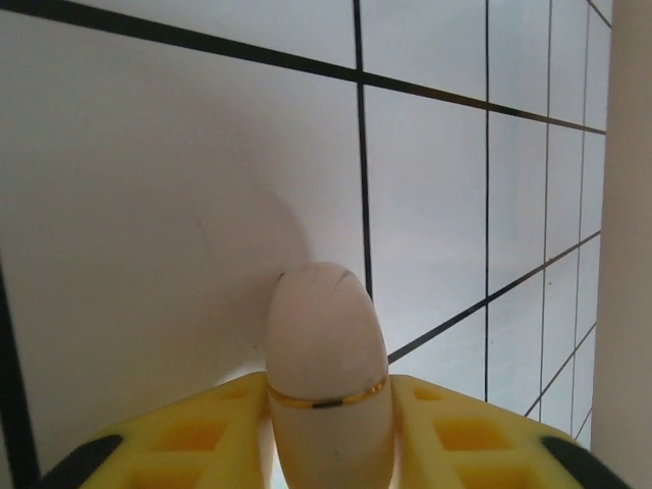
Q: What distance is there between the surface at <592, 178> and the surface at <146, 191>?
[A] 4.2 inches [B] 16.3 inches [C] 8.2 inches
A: [B]
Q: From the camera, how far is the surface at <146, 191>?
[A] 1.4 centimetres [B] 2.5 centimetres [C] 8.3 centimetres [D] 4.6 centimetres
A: [C]
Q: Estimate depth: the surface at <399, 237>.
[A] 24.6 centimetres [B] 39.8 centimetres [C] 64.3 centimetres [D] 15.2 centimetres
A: [D]
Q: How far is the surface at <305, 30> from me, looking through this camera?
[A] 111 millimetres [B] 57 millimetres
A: [A]
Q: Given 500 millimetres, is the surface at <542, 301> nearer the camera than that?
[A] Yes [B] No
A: [A]
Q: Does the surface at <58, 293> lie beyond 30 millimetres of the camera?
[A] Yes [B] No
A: [A]
